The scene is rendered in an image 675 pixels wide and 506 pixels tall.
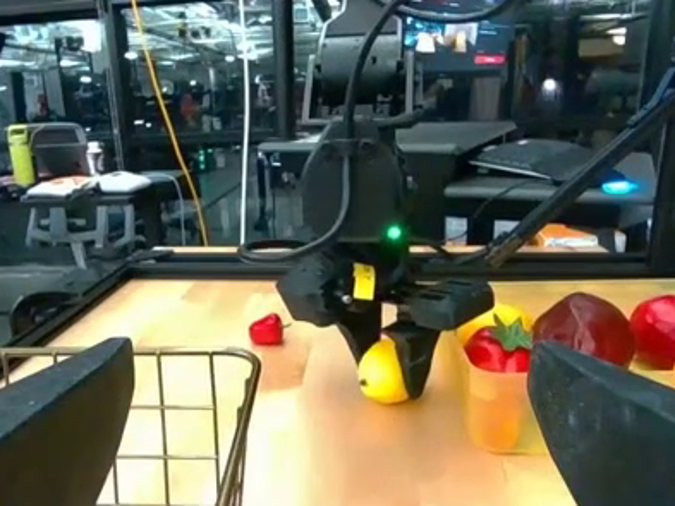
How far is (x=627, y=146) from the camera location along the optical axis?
0.725 meters

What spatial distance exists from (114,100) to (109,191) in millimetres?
1352

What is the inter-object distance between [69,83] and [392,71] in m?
3.449

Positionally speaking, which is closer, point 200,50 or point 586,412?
point 586,412

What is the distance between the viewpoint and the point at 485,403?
1.249ft

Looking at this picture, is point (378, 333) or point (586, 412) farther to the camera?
point (378, 333)

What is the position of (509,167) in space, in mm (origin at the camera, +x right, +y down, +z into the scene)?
(348, -176, 1178)

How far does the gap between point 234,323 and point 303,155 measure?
0.657 m

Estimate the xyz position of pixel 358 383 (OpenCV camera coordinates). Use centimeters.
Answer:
(1.7, 11.6, 49.6)

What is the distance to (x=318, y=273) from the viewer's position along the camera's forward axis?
40.2 centimetres

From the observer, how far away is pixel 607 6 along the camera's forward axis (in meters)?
3.042

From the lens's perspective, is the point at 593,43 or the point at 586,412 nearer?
the point at 586,412

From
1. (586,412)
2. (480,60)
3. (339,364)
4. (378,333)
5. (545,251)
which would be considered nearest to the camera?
(586,412)

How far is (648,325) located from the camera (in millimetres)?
417

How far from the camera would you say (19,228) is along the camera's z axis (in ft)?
10.453

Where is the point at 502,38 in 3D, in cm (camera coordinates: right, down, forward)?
(41.3, -54.3, 145.6)

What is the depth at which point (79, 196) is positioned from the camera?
1.926 meters

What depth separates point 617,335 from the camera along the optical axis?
1.292 feet

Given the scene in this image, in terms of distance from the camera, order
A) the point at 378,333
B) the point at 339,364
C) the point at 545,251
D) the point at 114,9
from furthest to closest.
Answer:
the point at 114,9
the point at 545,251
the point at 339,364
the point at 378,333

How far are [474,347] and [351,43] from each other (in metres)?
0.242

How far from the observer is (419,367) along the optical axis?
17.52 inches

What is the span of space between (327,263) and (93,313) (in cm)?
39.9

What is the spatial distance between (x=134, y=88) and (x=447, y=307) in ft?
10.717
